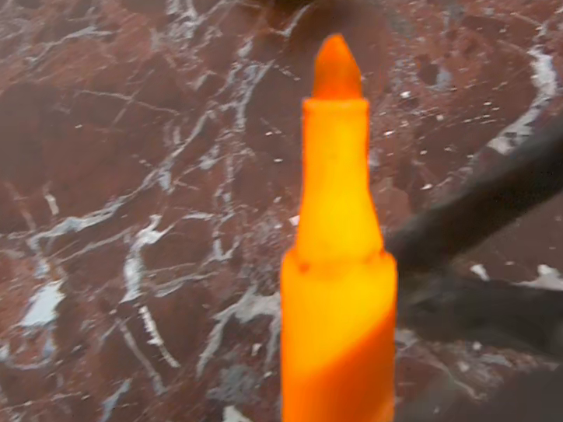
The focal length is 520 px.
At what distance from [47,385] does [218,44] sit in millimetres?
198

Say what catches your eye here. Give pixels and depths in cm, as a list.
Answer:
- orange pen (337, 308): 6.3 cm

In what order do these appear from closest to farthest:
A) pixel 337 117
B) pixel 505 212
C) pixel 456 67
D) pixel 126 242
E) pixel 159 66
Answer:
pixel 337 117 < pixel 505 212 < pixel 126 242 < pixel 456 67 < pixel 159 66

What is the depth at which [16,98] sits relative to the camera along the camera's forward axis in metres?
0.323

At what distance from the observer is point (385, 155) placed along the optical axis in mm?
273

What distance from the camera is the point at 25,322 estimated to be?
25.0 cm

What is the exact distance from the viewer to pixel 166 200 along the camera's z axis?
0.274 metres

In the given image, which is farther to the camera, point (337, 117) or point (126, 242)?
point (126, 242)

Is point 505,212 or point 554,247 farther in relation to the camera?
point 554,247

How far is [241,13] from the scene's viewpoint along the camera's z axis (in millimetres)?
343

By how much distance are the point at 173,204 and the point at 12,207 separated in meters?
0.082

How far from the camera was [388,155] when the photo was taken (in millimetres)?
273

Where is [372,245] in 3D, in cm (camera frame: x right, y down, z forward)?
(1.1, 0.4, 6.4)

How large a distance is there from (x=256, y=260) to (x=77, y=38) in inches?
7.80

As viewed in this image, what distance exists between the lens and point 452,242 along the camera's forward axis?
9.7 centimetres

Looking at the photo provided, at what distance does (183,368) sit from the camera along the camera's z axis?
0.230 metres

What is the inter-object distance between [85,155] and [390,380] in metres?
0.260

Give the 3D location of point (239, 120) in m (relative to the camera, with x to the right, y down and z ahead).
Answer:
(-0.022, -0.049, 0.297)
